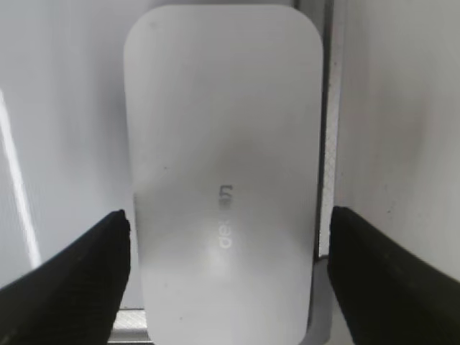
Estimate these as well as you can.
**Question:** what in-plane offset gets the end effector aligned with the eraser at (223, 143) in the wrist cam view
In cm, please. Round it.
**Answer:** 0 cm to the left and 3 cm up

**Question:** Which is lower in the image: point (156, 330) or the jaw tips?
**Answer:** point (156, 330)

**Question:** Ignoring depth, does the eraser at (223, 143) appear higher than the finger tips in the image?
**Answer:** yes

